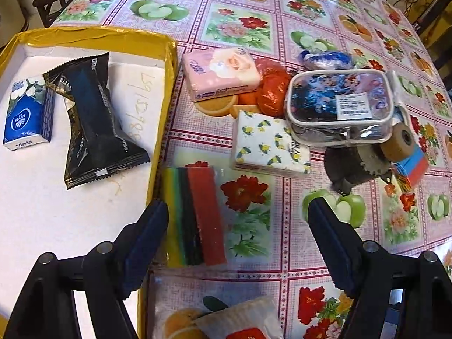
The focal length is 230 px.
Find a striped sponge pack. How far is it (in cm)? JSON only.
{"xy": [194, 215], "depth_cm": 16.9}
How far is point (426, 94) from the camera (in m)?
0.38
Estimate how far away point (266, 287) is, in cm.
17.0
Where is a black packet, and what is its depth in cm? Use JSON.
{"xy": [96, 123], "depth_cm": 15.9}
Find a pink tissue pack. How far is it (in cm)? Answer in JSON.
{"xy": [220, 72], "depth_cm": 22.5}
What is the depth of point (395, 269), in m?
0.06
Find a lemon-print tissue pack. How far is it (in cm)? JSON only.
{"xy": [270, 146], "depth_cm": 20.1}
